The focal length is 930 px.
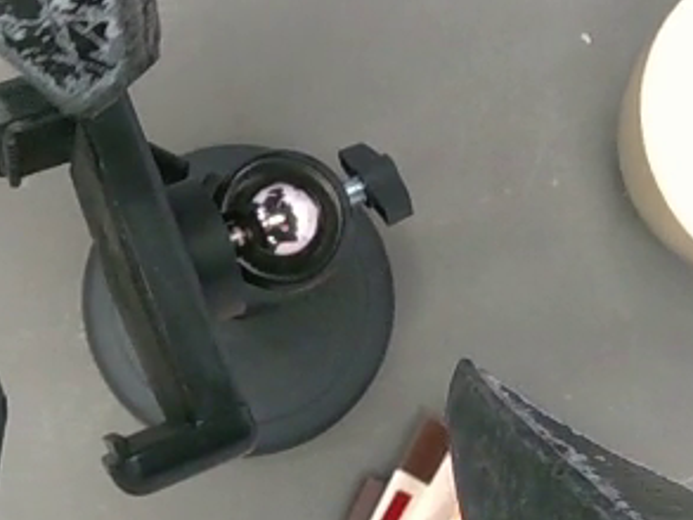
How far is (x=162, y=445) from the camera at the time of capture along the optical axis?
0.149 meters

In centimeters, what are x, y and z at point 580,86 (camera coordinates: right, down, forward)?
(9.0, -6.8, 37.2)

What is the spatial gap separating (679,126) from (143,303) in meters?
0.217

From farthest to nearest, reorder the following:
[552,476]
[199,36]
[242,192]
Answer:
[199,36] > [242,192] > [552,476]

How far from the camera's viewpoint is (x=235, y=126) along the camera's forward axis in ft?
1.145

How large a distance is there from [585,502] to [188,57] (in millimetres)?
287

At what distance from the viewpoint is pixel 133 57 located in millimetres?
100

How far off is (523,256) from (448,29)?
0.093 meters

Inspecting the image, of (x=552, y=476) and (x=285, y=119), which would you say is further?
(x=285, y=119)

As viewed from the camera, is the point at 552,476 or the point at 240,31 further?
the point at 240,31

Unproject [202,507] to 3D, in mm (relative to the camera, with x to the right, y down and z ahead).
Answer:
(-52, 89, 329)

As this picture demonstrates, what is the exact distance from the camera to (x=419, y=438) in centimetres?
33.9

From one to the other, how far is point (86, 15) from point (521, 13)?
301mm

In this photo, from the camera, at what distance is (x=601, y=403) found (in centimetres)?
35.6

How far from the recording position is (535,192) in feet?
1.192

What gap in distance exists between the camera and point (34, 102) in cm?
15.1

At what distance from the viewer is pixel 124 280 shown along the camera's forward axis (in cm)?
15.7

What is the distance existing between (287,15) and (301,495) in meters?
0.181

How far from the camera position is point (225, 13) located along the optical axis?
35.5 cm

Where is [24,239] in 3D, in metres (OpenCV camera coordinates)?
(-0.119, -0.007, 0.332)

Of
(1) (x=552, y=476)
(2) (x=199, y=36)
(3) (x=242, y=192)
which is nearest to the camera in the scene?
(1) (x=552, y=476)

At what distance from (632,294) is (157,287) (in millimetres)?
254
